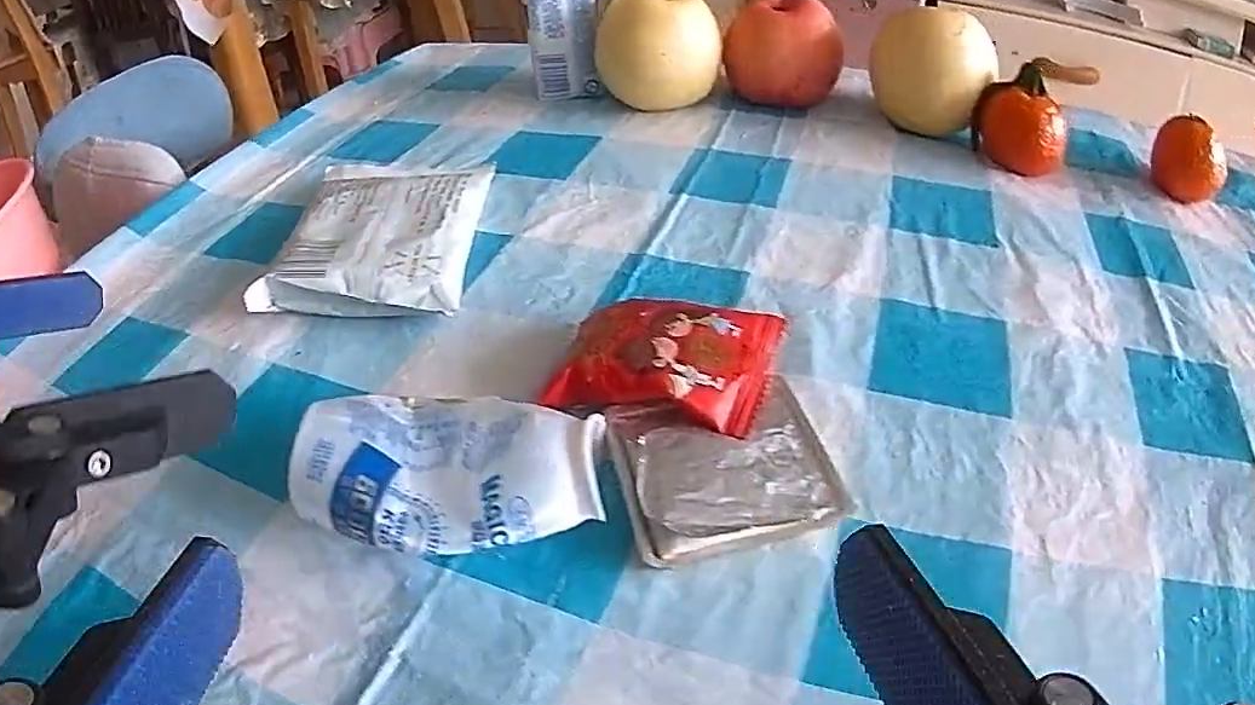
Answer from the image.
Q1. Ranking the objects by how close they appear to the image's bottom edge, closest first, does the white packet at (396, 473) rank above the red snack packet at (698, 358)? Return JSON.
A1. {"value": "yes"}

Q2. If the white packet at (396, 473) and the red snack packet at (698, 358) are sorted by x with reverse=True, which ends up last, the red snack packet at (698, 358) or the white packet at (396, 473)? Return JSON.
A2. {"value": "the white packet"}

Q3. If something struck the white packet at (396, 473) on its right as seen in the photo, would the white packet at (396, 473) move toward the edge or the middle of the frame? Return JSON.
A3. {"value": "the edge"}

